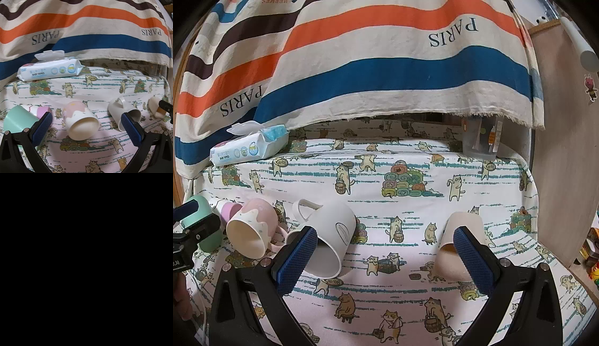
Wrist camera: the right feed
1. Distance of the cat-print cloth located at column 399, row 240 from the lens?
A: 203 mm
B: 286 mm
B: 286 mm
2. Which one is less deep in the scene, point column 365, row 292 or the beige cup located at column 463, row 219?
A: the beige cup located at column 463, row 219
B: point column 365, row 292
B: point column 365, row 292
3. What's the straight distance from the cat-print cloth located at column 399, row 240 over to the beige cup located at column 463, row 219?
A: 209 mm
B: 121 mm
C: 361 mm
B: 121 mm
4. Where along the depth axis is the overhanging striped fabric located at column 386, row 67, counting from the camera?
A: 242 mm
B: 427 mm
A: 242 mm
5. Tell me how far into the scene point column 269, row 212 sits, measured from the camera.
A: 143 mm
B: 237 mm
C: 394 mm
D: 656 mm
B: 237 mm
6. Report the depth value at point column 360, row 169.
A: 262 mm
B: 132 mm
A: 262 mm
